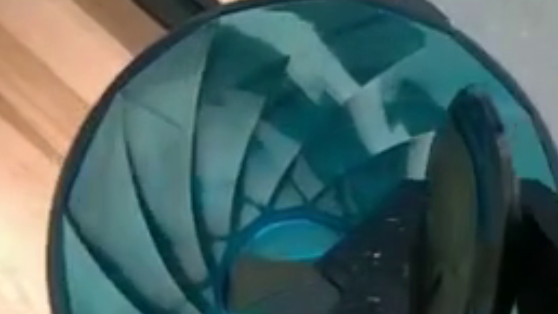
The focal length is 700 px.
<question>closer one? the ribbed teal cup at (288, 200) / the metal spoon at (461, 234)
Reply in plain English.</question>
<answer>Out of the ribbed teal cup at (288, 200) and the metal spoon at (461, 234), closest to the camera is the metal spoon.</answer>
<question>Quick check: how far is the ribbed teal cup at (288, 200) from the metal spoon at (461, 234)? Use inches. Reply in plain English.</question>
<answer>Measured point to point, the ribbed teal cup at (288, 200) and the metal spoon at (461, 234) are 2.0 inches apart.</answer>
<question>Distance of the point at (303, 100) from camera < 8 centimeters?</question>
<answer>Nope</answer>
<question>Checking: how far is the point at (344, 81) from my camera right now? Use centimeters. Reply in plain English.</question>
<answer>In camera coordinates, the point at (344, 81) has a depth of 13.6 centimeters.</answer>
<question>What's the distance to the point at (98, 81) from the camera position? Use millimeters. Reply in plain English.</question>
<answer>The range from the camera to the point at (98, 81) is 303 millimeters.</answer>
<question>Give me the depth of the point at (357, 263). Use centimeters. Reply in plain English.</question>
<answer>The distance from the camera to the point at (357, 263) is 7.7 centimeters.</answer>
